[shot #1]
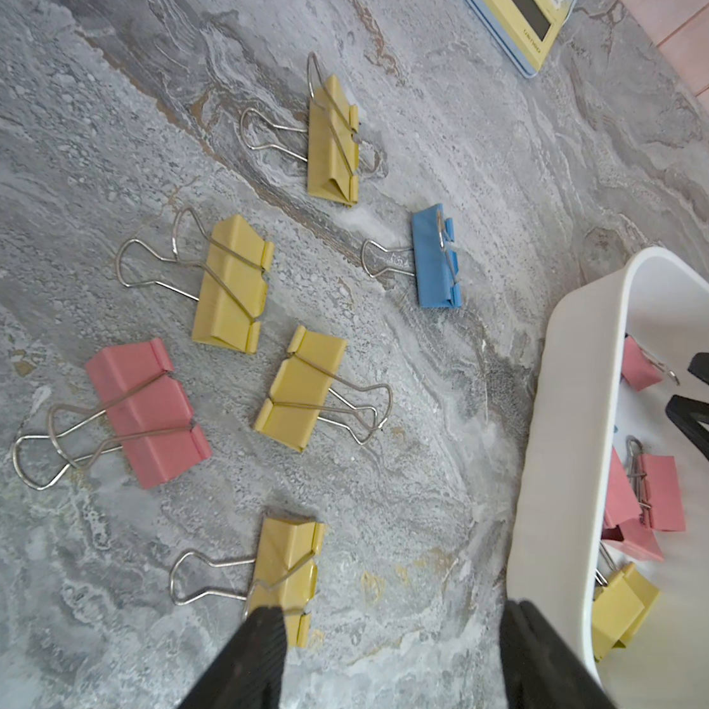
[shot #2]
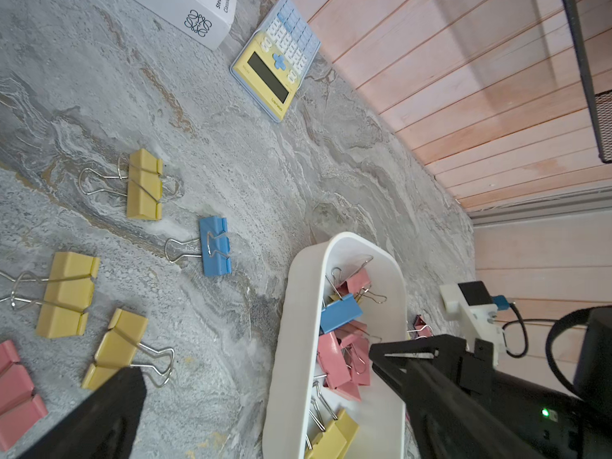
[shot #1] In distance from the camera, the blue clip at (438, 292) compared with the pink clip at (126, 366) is farther.
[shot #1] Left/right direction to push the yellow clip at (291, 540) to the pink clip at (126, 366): left.
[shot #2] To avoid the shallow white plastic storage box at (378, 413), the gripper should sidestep left.
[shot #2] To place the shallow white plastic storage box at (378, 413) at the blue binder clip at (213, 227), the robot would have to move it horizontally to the left in the image.
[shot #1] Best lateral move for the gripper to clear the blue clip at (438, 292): left.
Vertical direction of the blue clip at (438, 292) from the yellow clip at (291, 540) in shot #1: up
